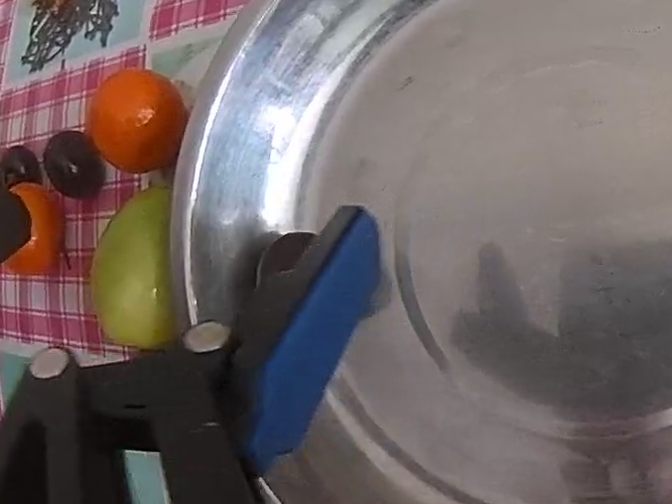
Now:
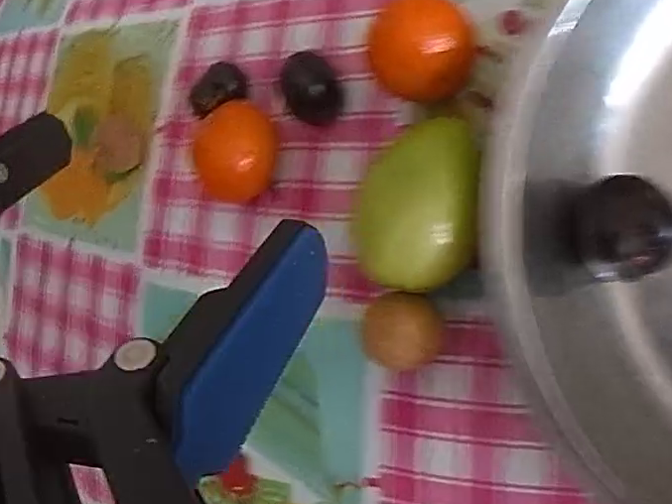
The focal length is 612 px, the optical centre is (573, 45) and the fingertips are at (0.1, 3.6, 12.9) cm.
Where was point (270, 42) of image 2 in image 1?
[52, 121]
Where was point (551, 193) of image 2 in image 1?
[234, 255]
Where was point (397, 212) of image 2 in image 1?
[117, 280]
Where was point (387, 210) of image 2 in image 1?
[110, 279]
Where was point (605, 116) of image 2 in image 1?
[276, 173]
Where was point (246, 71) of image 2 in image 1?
[35, 151]
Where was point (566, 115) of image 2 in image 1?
[235, 177]
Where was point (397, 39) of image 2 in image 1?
[106, 115]
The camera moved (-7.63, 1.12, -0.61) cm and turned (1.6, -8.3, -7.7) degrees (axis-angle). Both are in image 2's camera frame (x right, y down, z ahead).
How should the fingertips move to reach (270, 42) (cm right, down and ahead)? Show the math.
Match in image 1: (52, 121)
Lens distortion: too large to triangulate
Estimated depth ≈ 23.3 cm
Right of the camera ≈ -12.7 cm
Down from the camera ≈ -0.2 cm
From the fingertips = (right, down, depth) - fingertips = (-12.7, -0.2, 23.3) - (0.1, 3.6, 12.9) = (-12.8, -3.8, 10.4) cm
Between the fingers? no
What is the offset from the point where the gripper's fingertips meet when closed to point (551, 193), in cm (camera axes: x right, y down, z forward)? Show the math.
Match in image 1: (234, 255)
Lens distortion: too large to triangulate
Estimated depth ≈ 16.8 cm
Right of the camera = (x - centre x) · depth / focal length = (551 - 573) · 16.8 / 612 = -0.6 cm
Down from the camera = (y - centre y) · depth / focal length = (193 - 45) · 16.8 / 612 = 4.1 cm
From the fingertips = (right, down, depth) - fingertips = (-0.6, 4.1, 16.8) - (0.1, 3.6, 12.9) = (-0.7, 0.5, 3.9) cm
Between the fingers? no
